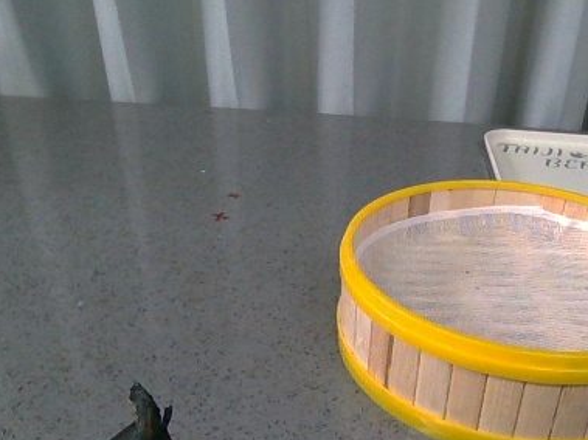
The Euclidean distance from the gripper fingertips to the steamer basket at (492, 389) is 202 millimeters.
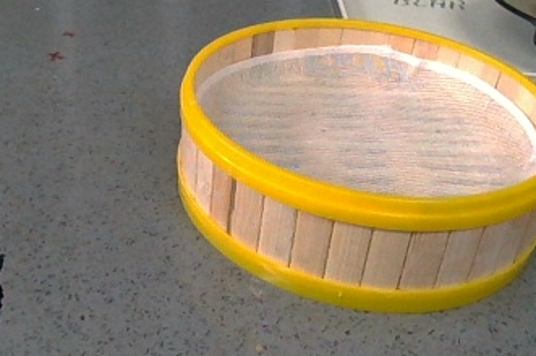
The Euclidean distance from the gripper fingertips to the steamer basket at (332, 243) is 206 millimeters.
